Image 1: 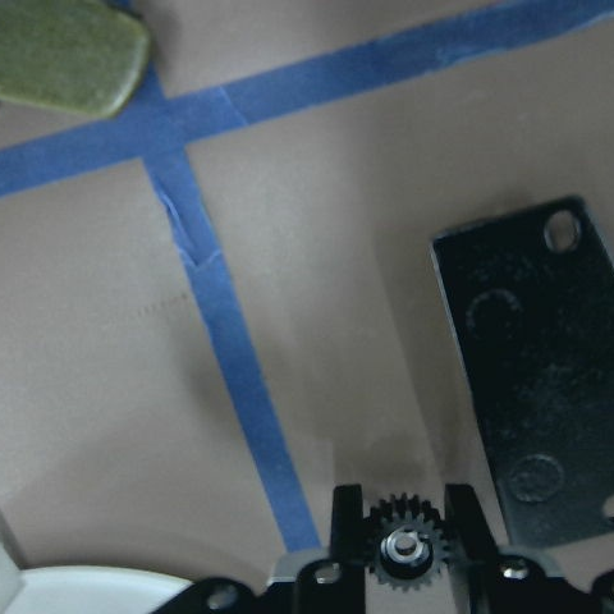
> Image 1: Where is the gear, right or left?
right
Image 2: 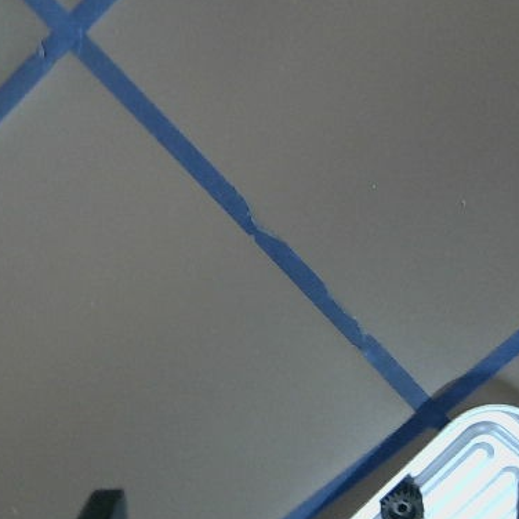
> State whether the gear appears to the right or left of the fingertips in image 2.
right
